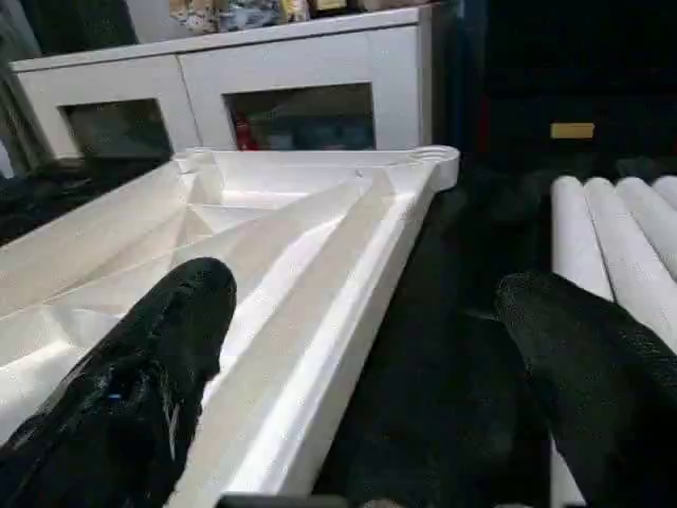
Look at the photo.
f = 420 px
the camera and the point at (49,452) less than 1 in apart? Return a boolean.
False
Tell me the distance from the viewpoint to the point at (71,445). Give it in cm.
5.2 cm from the camera.
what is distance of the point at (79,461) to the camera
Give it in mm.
Approximately 53 mm.
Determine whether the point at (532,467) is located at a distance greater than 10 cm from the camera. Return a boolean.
True
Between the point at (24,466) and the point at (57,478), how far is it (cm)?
They're about 0.4 cm apart.
